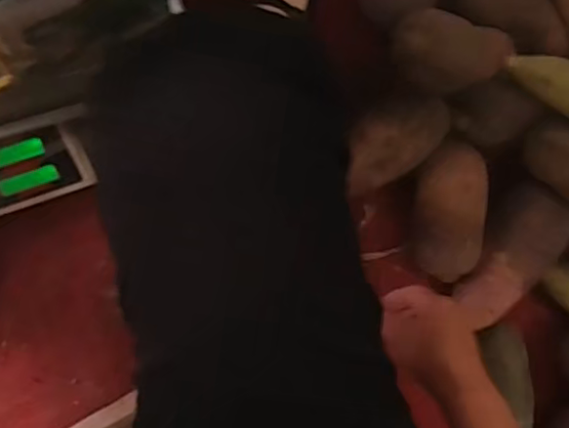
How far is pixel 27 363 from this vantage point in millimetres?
658

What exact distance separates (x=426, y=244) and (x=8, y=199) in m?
0.443

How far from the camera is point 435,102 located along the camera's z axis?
0.620m

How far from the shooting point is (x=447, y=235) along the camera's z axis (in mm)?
642

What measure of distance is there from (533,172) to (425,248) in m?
0.145

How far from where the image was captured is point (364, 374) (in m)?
0.375

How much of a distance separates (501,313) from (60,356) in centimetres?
49.1

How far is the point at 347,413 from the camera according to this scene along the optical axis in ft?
1.216

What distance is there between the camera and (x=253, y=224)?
0.397m

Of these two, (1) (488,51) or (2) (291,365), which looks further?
(1) (488,51)

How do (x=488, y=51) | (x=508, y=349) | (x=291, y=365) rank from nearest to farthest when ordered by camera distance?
(x=291, y=365)
(x=488, y=51)
(x=508, y=349)

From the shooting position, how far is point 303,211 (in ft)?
1.312

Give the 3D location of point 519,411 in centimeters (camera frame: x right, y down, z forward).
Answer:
(27.0, 22.6, 68.8)

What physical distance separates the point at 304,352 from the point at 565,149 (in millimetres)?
401

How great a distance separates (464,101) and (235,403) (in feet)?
1.394

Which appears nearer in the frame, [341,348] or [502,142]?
[341,348]

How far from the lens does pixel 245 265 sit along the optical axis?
0.391 m

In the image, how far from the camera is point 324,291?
390 millimetres

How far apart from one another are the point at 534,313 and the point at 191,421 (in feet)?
1.781

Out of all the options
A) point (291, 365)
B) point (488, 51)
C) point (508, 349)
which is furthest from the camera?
point (508, 349)

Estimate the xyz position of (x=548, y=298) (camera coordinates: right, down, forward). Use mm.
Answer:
(317, 101, 709)

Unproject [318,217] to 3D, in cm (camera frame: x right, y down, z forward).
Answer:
(2.3, 0.2, 39.9)
